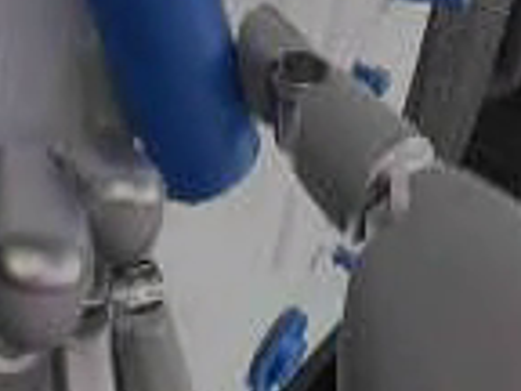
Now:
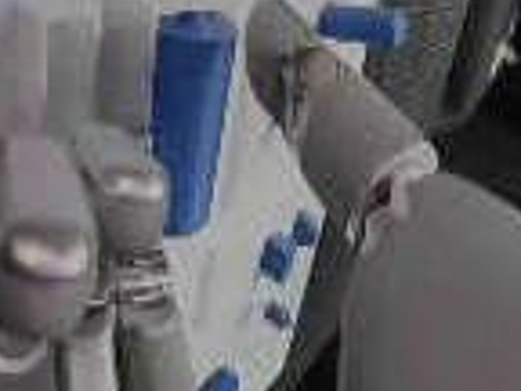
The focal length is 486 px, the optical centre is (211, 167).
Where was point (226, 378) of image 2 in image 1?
[296, 318]
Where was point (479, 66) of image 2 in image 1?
out of view
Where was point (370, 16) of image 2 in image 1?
out of view
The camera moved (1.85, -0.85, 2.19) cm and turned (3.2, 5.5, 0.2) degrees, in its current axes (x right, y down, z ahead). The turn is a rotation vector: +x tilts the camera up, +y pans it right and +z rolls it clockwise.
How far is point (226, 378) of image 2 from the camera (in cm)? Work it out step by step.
In image 1: (296, 318)
Lens distortion: too large to triangulate
Depth by eye ≈ 32.4 cm
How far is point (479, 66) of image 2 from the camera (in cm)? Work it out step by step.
In image 1: out of view, so can't triangulate
Depth by eye ≈ 129.1 cm
